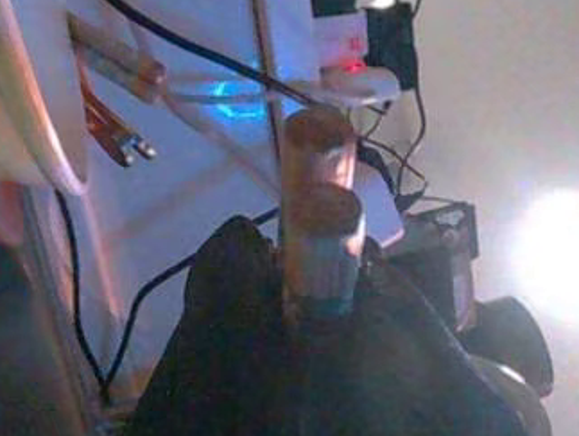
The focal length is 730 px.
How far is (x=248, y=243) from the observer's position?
8.9cm

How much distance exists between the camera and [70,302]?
1.860 feet

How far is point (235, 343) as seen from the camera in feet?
0.24

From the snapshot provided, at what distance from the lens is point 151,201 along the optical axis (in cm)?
57.6

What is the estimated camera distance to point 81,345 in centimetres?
58.5

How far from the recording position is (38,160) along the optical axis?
0.14 meters

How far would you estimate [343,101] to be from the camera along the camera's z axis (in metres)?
0.57

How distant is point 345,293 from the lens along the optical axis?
0.07 meters
